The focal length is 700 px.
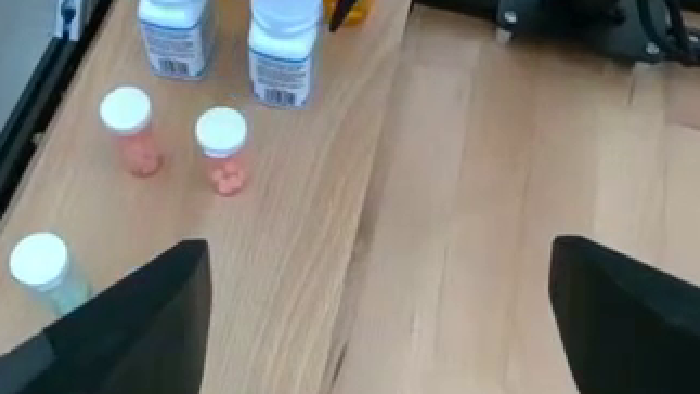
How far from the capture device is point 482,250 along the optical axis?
0.463 metres

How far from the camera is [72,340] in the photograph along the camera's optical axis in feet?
0.230

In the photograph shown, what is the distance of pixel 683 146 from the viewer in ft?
1.671

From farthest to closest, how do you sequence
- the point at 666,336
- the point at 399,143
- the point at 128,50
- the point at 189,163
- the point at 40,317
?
the point at 399,143 → the point at 128,50 → the point at 189,163 → the point at 40,317 → the point at 666,336

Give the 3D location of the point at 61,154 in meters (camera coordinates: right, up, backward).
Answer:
(-0.175, 0.026, -0.416)

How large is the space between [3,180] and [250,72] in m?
0.180

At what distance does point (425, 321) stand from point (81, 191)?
222mm

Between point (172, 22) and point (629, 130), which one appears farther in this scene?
point (629, 130)

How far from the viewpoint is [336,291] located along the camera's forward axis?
39.6 centimetres

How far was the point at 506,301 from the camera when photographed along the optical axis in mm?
449

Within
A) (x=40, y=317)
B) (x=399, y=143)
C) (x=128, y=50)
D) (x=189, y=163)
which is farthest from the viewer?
(x=399, y=143)

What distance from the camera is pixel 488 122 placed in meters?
0.504

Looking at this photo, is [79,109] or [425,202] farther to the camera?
[425,202]

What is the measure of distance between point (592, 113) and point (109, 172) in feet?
1.116

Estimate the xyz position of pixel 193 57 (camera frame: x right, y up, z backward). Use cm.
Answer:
(-9.6, 8.6, -42.2)

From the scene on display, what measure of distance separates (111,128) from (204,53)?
96 mm

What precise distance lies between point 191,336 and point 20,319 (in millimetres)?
326

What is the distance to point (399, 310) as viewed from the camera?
441mm

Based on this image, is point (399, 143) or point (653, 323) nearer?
point (653, 323)

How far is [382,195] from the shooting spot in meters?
0.473

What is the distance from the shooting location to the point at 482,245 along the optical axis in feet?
1.523

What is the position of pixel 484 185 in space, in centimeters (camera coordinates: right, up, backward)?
(9.1, 0.9, -48.3)
